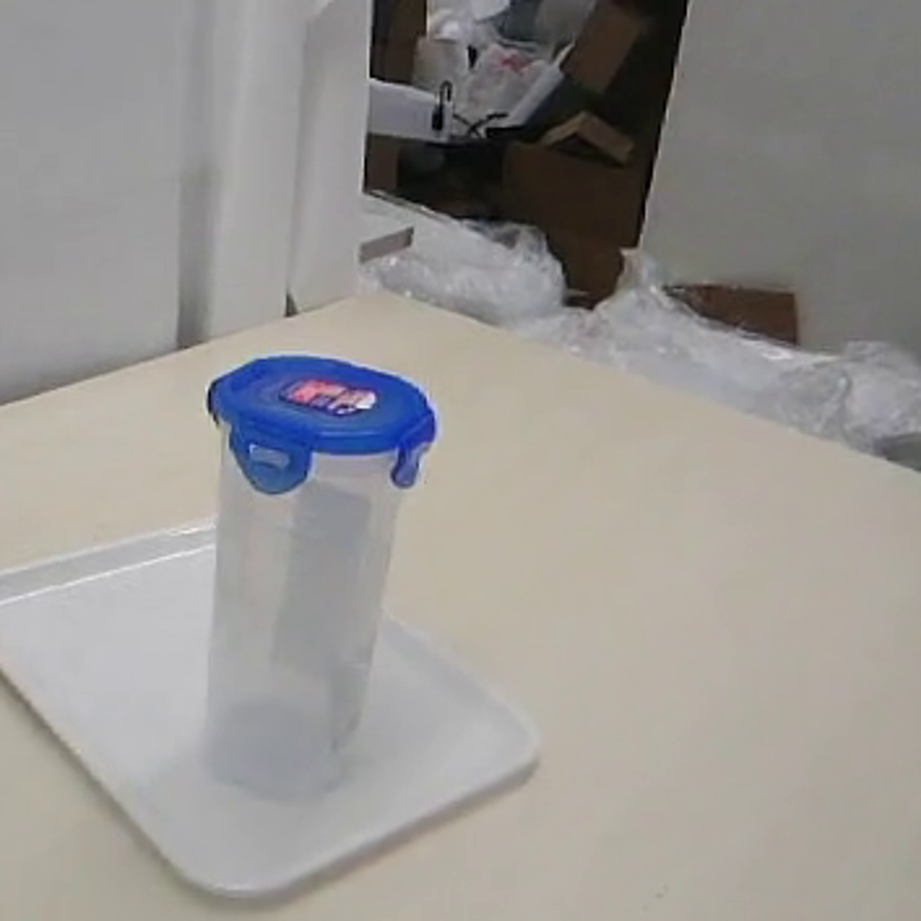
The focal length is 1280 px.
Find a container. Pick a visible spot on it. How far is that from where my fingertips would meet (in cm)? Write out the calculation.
Where the fingertips would meet: pixel (447, 807), depth: about 12.0 cm
Container: pixel (326, 440), depth: about 47.9 cm
Ahead = object depth - fingertip depth = 47.9 - 12.0 = 35.9 cm
Right of the fingertips: about -4.1 cm
Down from the fingertips: about -4.1 cm
Distance = sqrt(ahead^2 + right^2 + down^2) = sqrt(35.9^2 + (-4.1)^2 + (-4.1)^2) = 36.4 cm
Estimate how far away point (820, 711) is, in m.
0.68
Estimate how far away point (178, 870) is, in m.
0.51
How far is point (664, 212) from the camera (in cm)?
276.5
